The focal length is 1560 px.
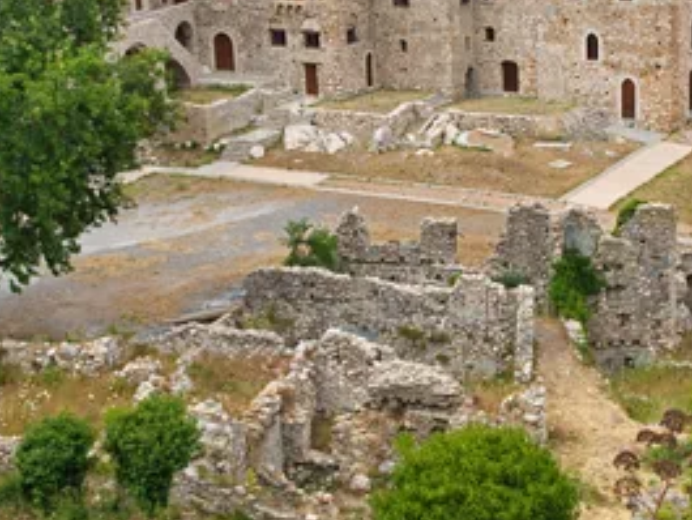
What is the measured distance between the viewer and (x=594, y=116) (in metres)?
50.6

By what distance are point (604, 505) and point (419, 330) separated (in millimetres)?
7024

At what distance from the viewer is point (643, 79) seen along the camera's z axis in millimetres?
51691

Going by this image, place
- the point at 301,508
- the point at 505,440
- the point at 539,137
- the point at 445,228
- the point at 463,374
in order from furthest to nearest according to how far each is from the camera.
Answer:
the point at 539,137 > the point at 445,228 > the point at 463,374 > the point at 301,508 > the point at 505,440

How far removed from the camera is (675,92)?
2025 inches

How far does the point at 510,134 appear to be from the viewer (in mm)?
49783

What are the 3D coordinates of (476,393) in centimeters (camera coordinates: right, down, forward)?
(198, 202, 2365)

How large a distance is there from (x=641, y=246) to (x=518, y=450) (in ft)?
44.4

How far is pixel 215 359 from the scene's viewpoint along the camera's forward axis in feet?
76.7

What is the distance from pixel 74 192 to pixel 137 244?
1049cm

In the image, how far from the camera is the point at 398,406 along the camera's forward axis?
21953 mm

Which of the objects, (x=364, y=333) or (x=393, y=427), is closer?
(x=393, y=427)

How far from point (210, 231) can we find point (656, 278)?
14301 millimetres

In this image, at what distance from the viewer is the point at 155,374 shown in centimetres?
2228

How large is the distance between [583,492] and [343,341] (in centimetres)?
490

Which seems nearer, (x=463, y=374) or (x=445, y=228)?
(x=463, y=374)

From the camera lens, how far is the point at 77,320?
104ft

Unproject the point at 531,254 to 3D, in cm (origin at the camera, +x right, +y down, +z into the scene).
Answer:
(350, -10, 2930)

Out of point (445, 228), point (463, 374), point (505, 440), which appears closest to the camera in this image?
point (505, 440)

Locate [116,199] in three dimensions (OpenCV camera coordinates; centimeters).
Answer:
(-450, -118, 3086)

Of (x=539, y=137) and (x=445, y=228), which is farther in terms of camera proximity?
(x=539, y=137)

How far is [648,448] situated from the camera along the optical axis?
20985 mm

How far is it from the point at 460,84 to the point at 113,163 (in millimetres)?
28009
